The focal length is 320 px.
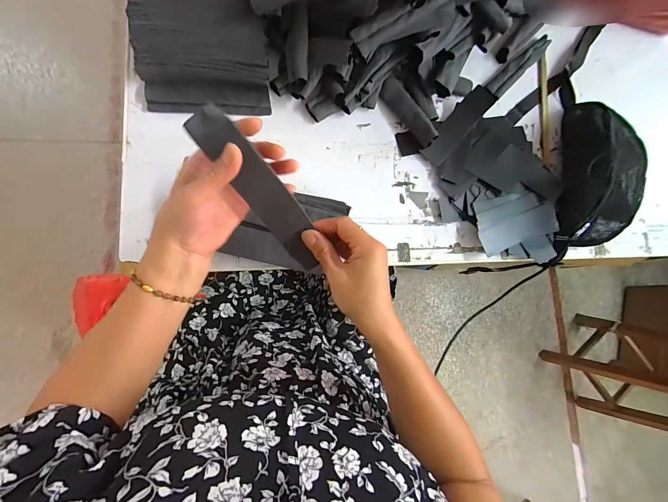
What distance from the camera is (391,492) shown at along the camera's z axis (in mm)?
238

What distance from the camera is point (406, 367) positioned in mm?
324

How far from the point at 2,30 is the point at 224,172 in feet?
5.48

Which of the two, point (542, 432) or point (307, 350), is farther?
point (542, 432)

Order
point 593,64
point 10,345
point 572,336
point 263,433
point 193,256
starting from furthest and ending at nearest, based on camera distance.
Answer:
1. point 572,336
2. point 10,345
3. point 593,64
4. point 193,256
5. point 263,433

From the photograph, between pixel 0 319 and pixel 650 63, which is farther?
pixel 0 319

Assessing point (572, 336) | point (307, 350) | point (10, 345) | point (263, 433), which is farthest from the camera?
point (572, 336)

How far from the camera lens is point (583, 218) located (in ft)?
1.78

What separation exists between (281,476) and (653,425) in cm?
194.5

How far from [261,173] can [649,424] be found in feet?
6.58

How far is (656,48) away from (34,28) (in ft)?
6.41

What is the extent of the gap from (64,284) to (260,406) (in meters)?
1.27

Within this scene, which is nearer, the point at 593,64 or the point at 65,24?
the point at 593,64

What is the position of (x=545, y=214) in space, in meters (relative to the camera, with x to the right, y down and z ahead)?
(0.372, -0.065, 0.559)

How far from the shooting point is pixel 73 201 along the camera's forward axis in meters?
1.21

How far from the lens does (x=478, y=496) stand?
0.33 metres

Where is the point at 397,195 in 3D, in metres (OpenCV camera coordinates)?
(0.110, -0.096, 0.551)

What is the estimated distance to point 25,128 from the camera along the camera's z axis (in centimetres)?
121.9

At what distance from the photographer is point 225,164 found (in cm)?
27.2

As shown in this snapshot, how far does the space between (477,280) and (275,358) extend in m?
1.20

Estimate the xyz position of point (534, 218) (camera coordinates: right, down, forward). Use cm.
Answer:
(35.3, -5.8, 55.8)

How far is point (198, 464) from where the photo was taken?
22.3 cm

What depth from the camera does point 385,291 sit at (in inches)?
12.60
